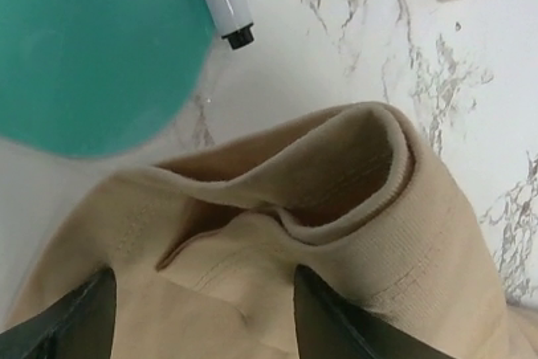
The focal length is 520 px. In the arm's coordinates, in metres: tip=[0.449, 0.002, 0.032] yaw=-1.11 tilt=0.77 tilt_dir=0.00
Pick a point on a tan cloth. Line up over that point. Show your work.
Tan cloth: pixel (341, 192)
Going straight down, the gripper lands at: (190, 272)
Error right in the picture ≈ 0.025 m
Error up in the picture ≈ 0.029 m
Picture right, in the arm's axes = (cos(yaw), sin(yaw)) = (cos(-1.11), sin(-1.11)) = (0.445, -0.896)
Picture up, in the arm's axes = (-sin(yaw), cos(yaw)) = (0.896, 0.445)
Move = error right * picture right + error up * picture up = 0.025 * (0.445, -0.896) + 0.029 * (0.896, 0.445) = (0.037, -0.009) m
Target = tip + move = (0.449, 0.002) + (0.037, -0.009) = (0.486, -0.007) m
Length of the move = sqrt(0.037^2 + (-0.009)^2) = 0.038 m
Lined up before the move (within 0.02 m)? 0.038 >= 0.02, so no
